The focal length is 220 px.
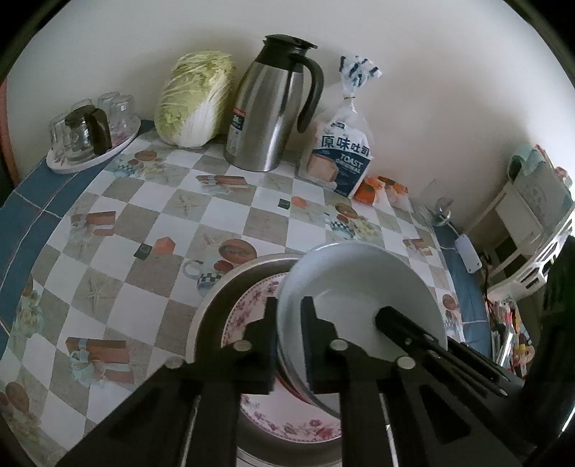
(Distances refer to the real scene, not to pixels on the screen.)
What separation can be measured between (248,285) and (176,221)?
0.169m

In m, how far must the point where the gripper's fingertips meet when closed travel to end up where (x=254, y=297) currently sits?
0.090

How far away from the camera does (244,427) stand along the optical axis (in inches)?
5.13

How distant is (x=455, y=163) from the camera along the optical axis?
466mm

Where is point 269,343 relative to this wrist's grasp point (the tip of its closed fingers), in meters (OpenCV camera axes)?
(-0.007, 0.004, -0.047)

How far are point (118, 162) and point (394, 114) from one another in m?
0.616

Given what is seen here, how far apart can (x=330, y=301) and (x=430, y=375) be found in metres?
0.097

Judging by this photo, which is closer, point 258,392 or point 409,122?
point 258,392

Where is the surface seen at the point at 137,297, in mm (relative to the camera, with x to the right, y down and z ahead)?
(-180, 61, 217)

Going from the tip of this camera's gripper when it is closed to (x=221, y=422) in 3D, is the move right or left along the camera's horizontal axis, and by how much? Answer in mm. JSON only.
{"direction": "left", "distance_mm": 18}

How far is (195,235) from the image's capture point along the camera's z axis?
0.296m

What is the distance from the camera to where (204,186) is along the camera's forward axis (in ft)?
1.171

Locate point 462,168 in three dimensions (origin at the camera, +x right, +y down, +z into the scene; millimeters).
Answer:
(526, -234, 471)

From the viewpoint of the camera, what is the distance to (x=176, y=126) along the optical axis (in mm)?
336

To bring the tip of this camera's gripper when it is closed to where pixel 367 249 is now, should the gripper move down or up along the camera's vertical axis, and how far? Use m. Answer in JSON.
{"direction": "up", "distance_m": 0.033}

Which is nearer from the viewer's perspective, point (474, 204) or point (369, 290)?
point (369, 290)

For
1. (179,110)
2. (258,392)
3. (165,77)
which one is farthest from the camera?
(165,77)

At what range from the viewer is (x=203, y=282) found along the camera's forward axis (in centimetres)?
26.1

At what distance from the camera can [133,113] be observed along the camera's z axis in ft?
1.233

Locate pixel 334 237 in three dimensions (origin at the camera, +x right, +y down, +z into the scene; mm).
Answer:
(83, -16, 377)

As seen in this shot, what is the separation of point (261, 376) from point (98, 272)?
0.915 feet

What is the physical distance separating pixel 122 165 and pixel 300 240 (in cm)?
38.1

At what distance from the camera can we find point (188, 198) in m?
0.330

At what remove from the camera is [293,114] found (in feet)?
1.200

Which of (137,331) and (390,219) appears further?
(390,219)

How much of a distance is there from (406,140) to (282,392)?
22.88 inches

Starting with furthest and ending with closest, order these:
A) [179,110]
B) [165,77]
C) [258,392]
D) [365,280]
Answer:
1. [165,77]
2. [179,110]
3. [365,280]
4. [258,392]
